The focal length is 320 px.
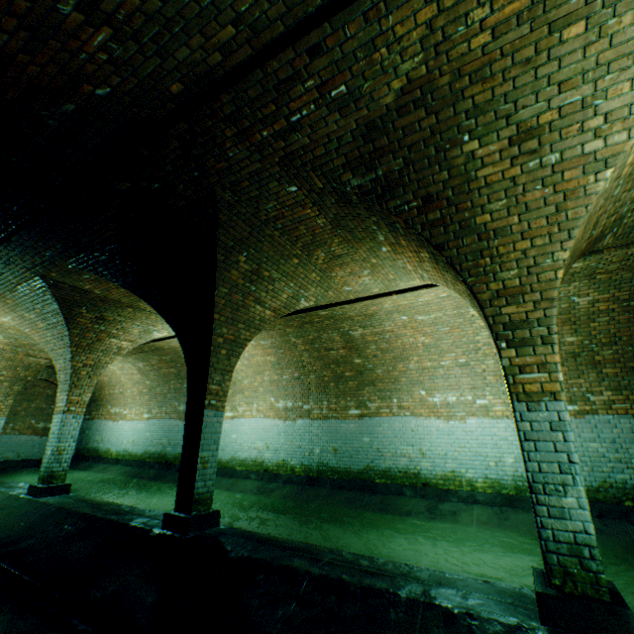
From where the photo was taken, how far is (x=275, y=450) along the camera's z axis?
33.7ft

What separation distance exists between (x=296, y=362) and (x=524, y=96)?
8562 millimetres

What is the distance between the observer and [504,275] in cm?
344

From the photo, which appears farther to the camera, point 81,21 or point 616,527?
point 616,527

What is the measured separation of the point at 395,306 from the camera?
743 cm

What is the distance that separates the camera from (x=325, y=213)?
443 cm

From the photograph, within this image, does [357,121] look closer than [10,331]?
Yes

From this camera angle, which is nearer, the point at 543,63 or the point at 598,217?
the point at 543,63

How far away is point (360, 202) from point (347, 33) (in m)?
1.73

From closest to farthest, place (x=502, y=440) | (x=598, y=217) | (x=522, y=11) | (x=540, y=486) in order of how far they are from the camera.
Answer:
(x=522, y=11) → (x=540, y=486) → (x=598, y=217) → (x=502, y=440)

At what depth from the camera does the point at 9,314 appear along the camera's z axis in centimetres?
808

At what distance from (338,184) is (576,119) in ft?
7.28

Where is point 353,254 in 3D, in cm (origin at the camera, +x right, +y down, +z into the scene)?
(62, -108, 546)

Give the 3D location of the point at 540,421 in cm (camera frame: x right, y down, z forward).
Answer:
(219, 102, 311)

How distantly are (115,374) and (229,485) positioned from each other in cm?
862

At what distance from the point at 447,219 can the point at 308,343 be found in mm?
6640

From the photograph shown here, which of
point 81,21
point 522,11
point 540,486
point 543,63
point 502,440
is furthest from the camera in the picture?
point 502,440

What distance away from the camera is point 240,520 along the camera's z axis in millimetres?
7336

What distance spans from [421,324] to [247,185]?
5.65 m

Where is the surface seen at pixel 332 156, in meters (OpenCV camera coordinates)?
(0.17, -1.74, 3.43)

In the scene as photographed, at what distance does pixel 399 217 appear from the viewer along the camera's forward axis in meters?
3.69

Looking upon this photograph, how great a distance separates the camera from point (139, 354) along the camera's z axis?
12.8 m

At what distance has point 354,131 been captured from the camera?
319 cm
